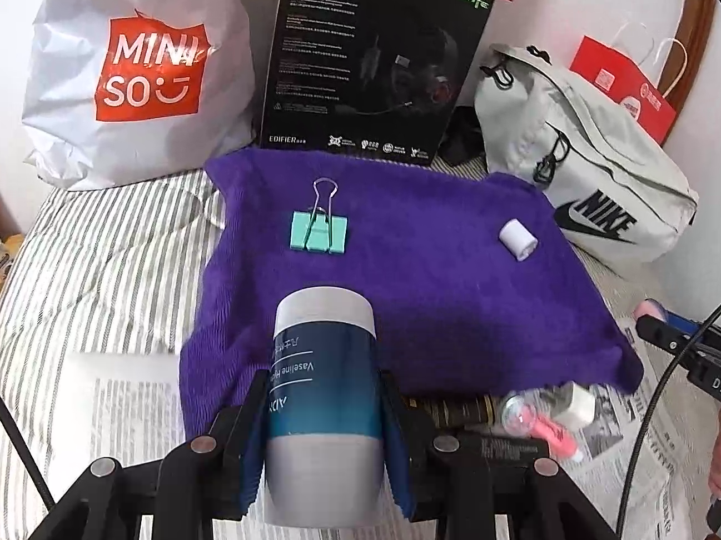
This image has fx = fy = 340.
Q1. If a scanner read the photo column by column starting from the left, which would it reach first: the white charger block at (515, 236) or the blue-and-white cylindrical lotion tube?
A1. the blue-and-white cylindrical lotion tube

Q2. If you cut the picture in two and binned the half with the white charger block at (515, 236), which half, left or right, did you bin?
A2. right

Q3. If a photographer sorted just the blue-and-white cylindrical lotion tube and the white charger block at (515, 236) into near and far layers, would the blue-and-white cylindrical lotion tube go in the background or the foreground?
A3. the foreground

Q4. Would the blue-and-white cylindrical lotion tube need a longer hook than the white charger block at (515, 236) to pull it in to the camera?
A4. no

